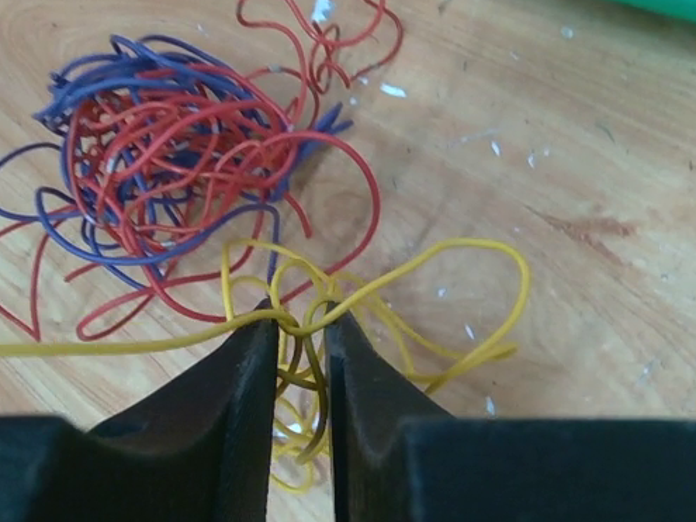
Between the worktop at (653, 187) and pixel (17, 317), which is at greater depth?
pixel (17, 317)

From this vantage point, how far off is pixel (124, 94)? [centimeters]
15.7 centimeters

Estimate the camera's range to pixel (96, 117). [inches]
6.1 inches

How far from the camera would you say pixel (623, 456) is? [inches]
1.3 inches

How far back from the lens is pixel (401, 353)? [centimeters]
18.0 centimeters

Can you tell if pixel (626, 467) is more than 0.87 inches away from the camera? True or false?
true

